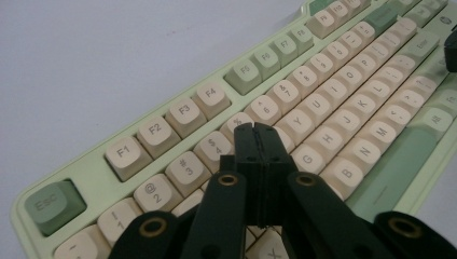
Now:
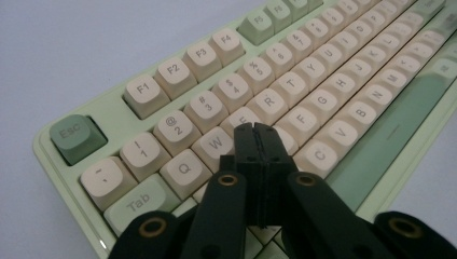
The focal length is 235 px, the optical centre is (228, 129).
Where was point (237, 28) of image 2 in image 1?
[224, 76]
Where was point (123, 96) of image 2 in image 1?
[104, 156]
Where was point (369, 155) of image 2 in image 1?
hidden
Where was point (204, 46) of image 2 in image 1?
[187, 102]
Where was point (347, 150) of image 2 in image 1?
hidden
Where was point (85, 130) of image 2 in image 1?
[62, 199]
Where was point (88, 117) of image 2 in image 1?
[68, 180]
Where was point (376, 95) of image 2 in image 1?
[363, 151]
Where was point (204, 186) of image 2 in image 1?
hidden
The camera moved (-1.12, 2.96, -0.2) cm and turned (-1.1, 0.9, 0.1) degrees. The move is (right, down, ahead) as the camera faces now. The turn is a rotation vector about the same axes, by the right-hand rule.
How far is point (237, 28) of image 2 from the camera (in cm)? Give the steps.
Same point in image 1: (224, 76)
Lens distortion: small
With the camera's turn undone = (224, 76) rotated by (1.1, -0.9, -0.1) degrees = (220, 71)
Disparity in y = 71 − 28 = 43 px
Pixels from centre = 71 − 129 = -58 px
Depth = (focal length × move down − pixels from centre × move ahead) / disparity = (235 × 2.96 − (-58) × (-0.2)) / 43 = (695.6 − 11.6) / 43 = 684 / 43 = 15.9 cm
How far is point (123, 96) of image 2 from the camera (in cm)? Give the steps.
Same point in image 1: (104, 156)
Lens distortion: small
With the camera's turn undone = (104, 156) rotated by (1.1, -0.9, -0.1) degrees = (100, 152)
Disparity in y = 152 − 96 = 56 px
Pixels from centre = 152 − 129 = 23 px
Depth = (focal length × move down − pixels from centre × move ahead) / disparity = (235 × 2.96 − 23 × (-0.2)) / 56 = (695.6 − (-4.6)) / 56 = 700.2 / 56 = 12.5 cm
